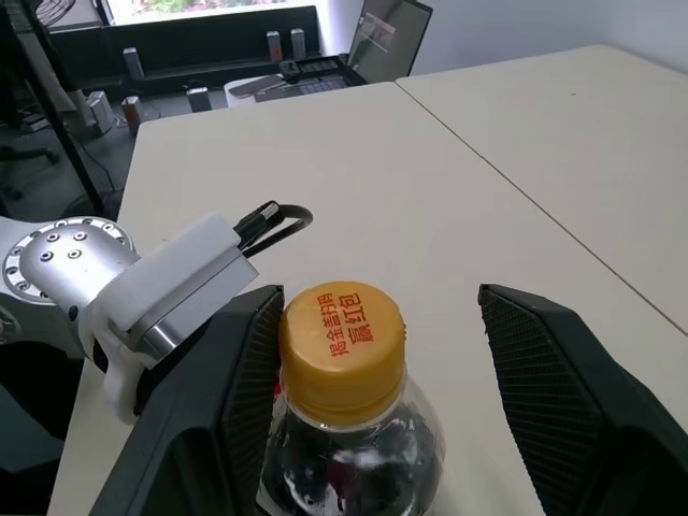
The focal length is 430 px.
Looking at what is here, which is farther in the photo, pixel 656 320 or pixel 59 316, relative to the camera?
pixel 656 320

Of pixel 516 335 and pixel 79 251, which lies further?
pixel 79 251

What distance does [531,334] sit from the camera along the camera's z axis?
0.254 ft

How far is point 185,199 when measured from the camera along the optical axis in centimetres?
44.3

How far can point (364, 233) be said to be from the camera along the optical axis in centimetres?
37.6

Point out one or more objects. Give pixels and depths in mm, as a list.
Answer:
- yellow cap (342, 342): 90 mm

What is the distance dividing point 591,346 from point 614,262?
1.015 ft

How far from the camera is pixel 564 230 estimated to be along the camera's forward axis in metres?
0.36

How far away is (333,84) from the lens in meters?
0.99

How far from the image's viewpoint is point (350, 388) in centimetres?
8.8

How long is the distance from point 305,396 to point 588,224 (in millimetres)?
358

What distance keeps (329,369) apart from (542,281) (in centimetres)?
27.9

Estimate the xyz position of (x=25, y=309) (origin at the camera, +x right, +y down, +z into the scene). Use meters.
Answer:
(-0.160, 0.026, 0.216)

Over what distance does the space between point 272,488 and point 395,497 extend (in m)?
0.03

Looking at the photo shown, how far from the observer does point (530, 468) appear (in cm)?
7.7

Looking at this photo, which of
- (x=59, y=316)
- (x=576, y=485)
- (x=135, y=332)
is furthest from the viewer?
(x=59, y=316)

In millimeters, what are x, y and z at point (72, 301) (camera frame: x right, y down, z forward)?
(-125, 21, 199)

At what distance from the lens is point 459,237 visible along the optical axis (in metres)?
0.36
